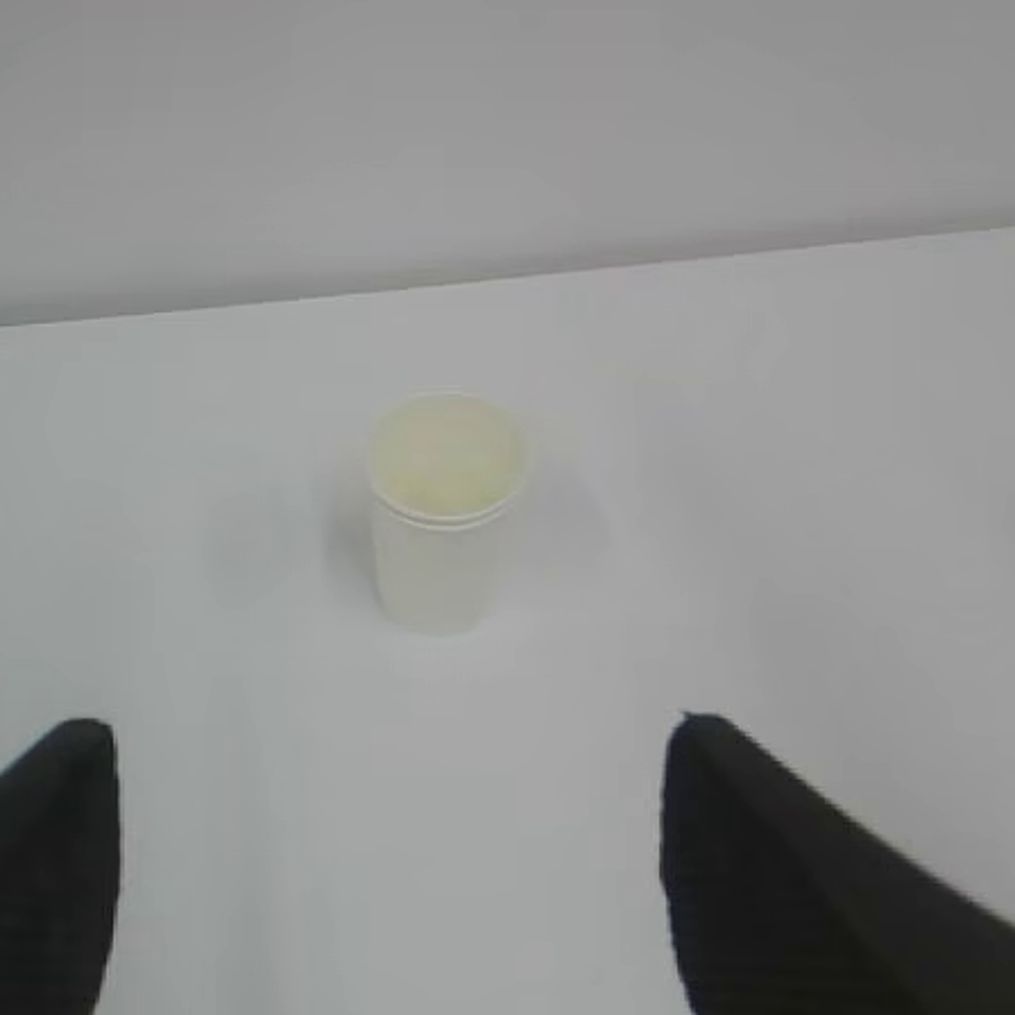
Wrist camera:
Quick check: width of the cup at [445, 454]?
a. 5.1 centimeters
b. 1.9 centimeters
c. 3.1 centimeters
a. 5.1 centimeters
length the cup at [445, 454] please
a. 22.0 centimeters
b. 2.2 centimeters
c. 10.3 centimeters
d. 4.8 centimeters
c. 10.3 centimeters
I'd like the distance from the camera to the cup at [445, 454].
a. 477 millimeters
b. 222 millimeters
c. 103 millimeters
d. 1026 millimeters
a. 477 millimeters
